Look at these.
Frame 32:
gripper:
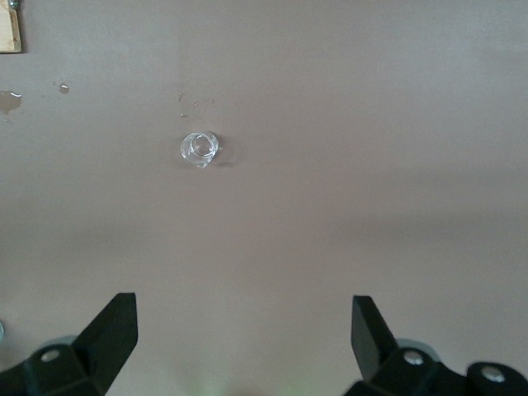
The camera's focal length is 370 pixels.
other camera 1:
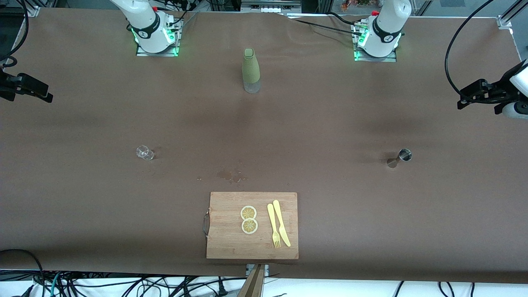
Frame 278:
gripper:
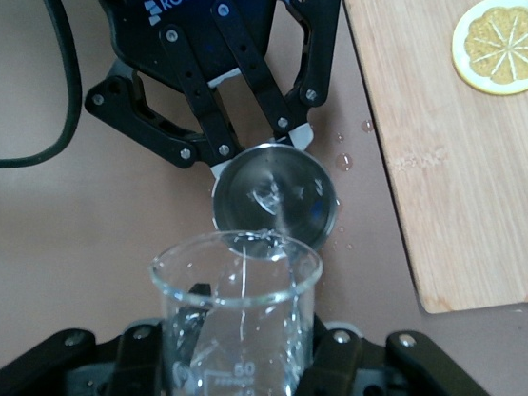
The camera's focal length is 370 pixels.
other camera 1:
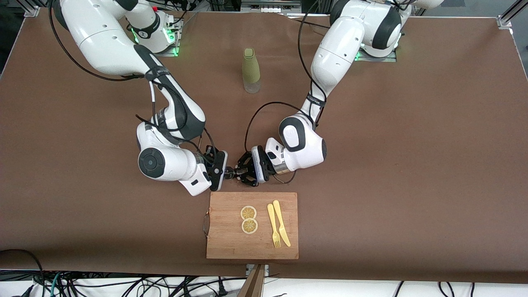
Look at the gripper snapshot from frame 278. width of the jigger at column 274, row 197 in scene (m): 0.051
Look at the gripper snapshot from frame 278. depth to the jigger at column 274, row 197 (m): 0.156
